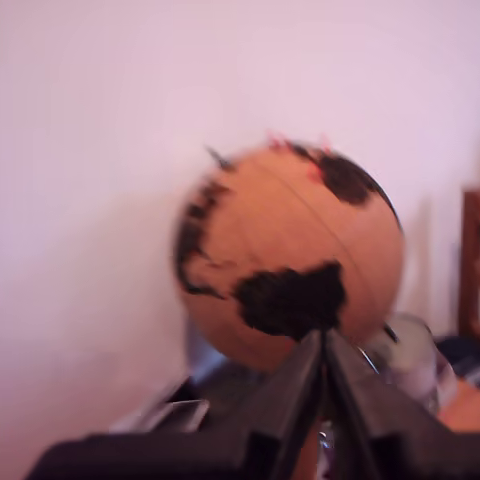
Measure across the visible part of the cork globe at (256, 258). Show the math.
Physical span ≈ 22.0 cm
Edge pixels: (174, 273), (402, 234)
Span in the image = sqrt((402 - 174)^2 + (273 - 234)^2) = 231 px
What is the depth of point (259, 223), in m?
0.381
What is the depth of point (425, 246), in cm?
87.8
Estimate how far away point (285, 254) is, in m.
0.376
